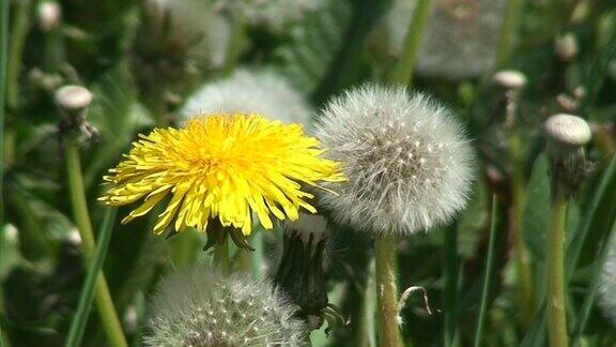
If you measured straight from the green grass blade at pixel (x=591, y=215) to the small white puffball at pixel (x=395, y=161) with a ruler, what would you get?
Options: 45 mm | 23 mm
Answer: 45 mm
So how far away from us is the green grass blade at pixel (x=591, y=215) in this picture?
Options: 343 mm | 212 mm
Answer: 343 mm
is the small white puffball at pixel (x=395, y=161) thinner than 20 mm across
Options: Yes | No
Answer: No
Distance of the small white puffball at pixel (x=395, y=161) from the lens?
Options: 334 mm | 164 mm | 234 mm
Answer: 334 mm
What does the green grass blade at pixel (x=591, y=215) measure across (millimetres)?
Answer: 4 mm
